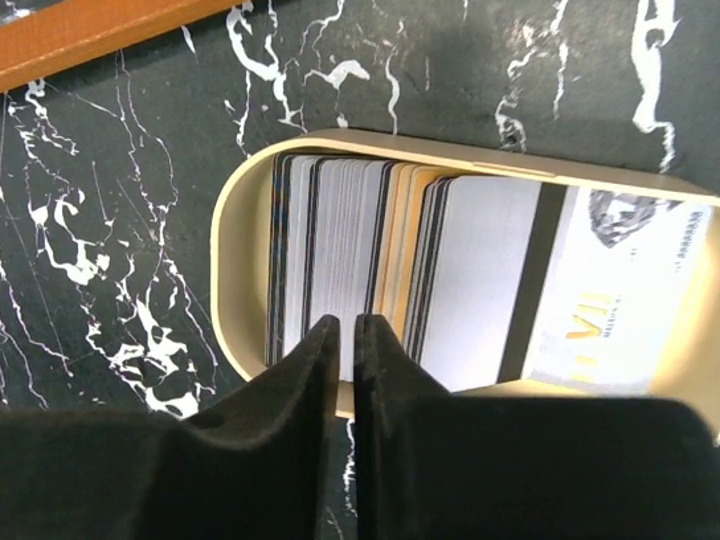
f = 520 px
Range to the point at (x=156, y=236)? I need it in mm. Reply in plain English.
The point at (x=156, y=236) lies at roughly 230 mm from the camera.
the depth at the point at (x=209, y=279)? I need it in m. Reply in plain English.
The range from the camera to the point at (x=209, y=279) is 0.234 m.
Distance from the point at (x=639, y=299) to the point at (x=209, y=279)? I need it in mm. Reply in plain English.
The vector from the point at (x=209, y=279) to the point at (x=639, y=299) has a length of 180 mm.
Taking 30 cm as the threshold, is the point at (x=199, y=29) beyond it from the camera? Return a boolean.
False
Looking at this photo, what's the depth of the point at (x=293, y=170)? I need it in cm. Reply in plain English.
The depth of the point at (x=293, y=170) is 17.9 cm.
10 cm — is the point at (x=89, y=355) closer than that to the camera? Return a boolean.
False
